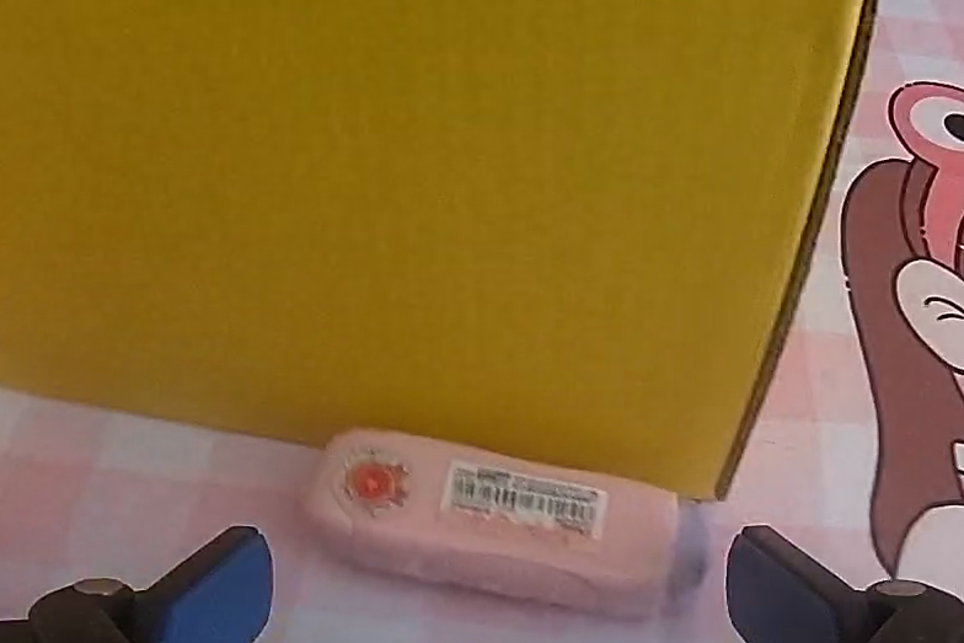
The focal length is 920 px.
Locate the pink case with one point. (494, 525)
